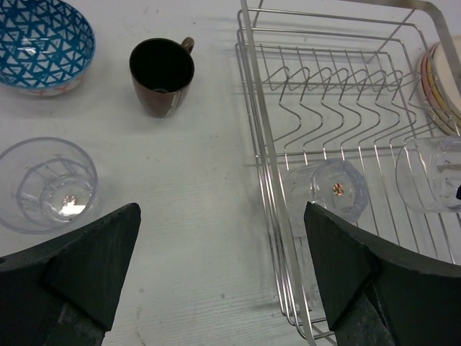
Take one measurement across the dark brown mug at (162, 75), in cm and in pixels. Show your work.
Physical size ≈ 9.0 cm
Edge pixels: (162, 38), (162, 117)
Size in the image = 117 - 38 = 79 px
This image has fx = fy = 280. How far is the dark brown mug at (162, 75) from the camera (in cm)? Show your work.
Distance from the camera = focal length × physical size / size in the image = 280 × 9.0 / 79 = 31.9 cm
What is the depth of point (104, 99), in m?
0.35
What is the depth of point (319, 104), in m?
0.44
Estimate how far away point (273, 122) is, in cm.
40.8
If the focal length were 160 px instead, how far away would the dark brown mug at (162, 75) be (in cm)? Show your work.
Distance from the camera = focal length × physical size / size in the image = 160 × 9.0 / 79 = 18.2 cm
